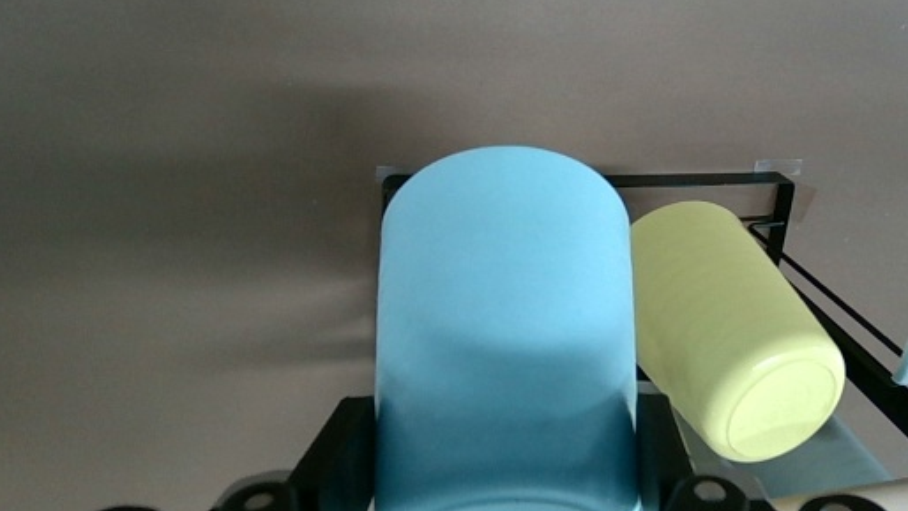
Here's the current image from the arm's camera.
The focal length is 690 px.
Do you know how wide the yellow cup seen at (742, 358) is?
~5.9 cm.
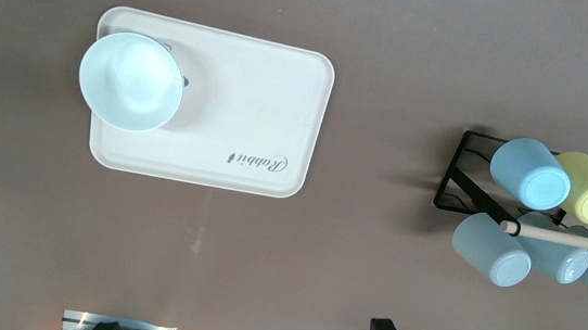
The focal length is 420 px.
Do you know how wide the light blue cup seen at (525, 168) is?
~9.4 cm.
